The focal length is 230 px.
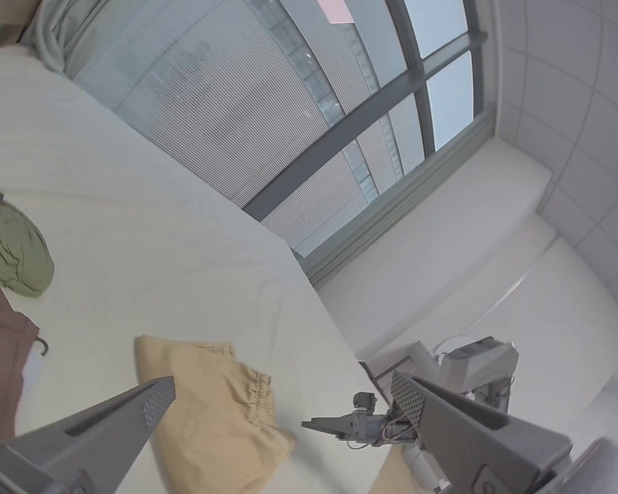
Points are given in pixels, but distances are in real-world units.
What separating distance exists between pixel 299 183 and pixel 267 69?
0.736m

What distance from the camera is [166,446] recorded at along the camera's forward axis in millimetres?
186

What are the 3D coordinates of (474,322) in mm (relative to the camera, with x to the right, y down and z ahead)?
(1894, 811, 2277)

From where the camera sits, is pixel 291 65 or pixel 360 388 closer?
pixel 360 388

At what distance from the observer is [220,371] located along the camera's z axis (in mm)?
337

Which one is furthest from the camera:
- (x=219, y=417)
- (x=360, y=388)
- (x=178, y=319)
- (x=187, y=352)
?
(x=360, y=388)

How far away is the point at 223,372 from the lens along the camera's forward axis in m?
0.341

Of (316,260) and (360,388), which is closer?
(360,388)

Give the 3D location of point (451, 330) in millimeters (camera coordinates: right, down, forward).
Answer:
(1615, 903, 2329)

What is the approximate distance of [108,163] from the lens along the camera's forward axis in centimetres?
47.7

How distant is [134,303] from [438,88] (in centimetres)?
238.2

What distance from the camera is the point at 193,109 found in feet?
3.310

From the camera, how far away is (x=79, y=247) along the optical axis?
27.0cm

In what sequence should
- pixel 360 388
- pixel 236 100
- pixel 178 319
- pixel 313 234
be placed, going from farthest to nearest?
pixel 313 234, pixel 236 100, pixel 360 388, pixel 178 319

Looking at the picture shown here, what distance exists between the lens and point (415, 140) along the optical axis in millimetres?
1949

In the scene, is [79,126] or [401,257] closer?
[79,126]

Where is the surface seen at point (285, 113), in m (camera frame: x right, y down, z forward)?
(-0.123, -0.806, 1.297)

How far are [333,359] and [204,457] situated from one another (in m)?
0.771

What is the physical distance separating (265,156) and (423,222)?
5.424 feet

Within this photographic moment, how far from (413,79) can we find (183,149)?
1.633 metres

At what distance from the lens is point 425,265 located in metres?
2.101

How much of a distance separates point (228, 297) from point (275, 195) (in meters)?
1.099

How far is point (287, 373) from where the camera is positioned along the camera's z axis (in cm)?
56.0
